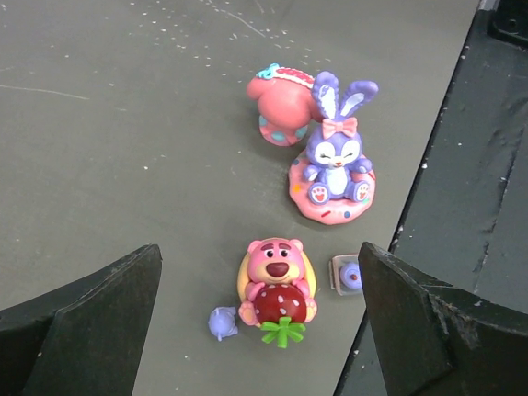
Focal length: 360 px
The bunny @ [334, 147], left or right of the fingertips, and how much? 4.8 cm to the right
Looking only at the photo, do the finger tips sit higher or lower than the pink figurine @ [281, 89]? Lower
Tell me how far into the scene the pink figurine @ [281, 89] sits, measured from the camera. 23.2 cm
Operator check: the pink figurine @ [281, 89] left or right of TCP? Right
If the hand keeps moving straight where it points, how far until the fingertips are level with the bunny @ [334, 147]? 9.7 cm
